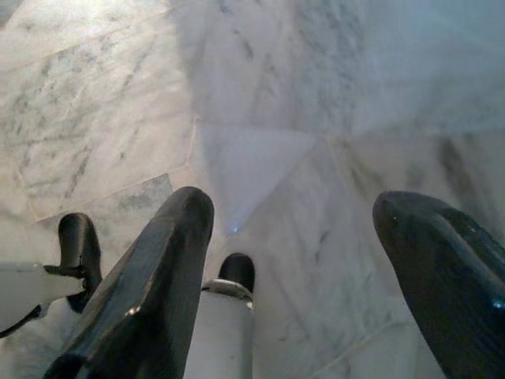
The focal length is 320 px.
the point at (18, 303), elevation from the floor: 0.225 m
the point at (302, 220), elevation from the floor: 0.000 m
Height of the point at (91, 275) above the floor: 0.049 m
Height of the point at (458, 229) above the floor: 0.567 m
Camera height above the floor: 0.636 m
